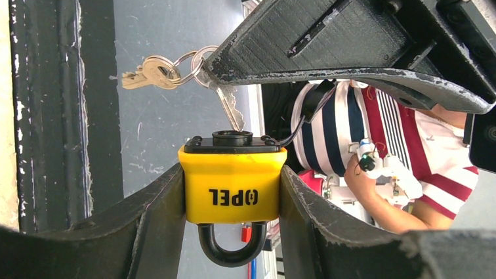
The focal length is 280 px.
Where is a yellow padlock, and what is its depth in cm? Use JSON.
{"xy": [231, 162], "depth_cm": 12.3}
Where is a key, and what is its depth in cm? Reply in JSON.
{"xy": [204, 78], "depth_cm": 12.1}
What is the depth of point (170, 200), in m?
0.105
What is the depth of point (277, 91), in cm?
104.7
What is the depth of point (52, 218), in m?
0.281
